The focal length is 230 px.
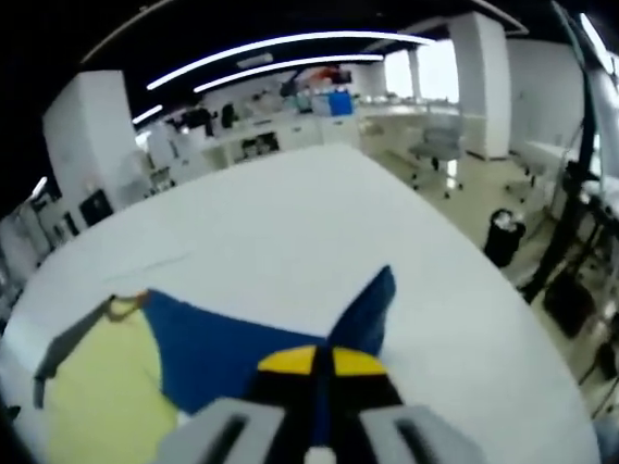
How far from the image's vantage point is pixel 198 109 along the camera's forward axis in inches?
140.11

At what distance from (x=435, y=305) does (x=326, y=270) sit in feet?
0.482

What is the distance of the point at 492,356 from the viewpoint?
0.142 meters

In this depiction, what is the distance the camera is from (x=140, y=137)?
402.3 cm

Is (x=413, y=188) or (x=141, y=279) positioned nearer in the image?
(x=141, y=279)

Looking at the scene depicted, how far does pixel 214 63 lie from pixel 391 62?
15.393 feet

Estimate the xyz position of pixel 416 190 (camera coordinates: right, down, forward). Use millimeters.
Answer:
(1083, -433, 2128)

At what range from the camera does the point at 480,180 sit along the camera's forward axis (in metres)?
2.143

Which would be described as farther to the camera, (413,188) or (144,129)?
(144,129)

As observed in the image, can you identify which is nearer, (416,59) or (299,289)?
(299,289)

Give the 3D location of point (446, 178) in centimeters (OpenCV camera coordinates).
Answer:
(159.3, -64.5, 227.8)

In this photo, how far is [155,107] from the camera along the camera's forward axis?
4.401 meters

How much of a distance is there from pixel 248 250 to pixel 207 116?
4.415m

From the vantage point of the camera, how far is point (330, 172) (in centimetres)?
61.5

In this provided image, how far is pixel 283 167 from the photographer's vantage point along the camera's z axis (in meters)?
0.737

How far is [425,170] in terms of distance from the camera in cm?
251.4

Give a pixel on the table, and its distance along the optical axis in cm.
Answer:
[288,234], 39.1 cm

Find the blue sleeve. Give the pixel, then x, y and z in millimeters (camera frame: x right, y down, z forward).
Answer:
(248, 343), at (-67, 120, 220)

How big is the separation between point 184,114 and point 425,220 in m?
4.882
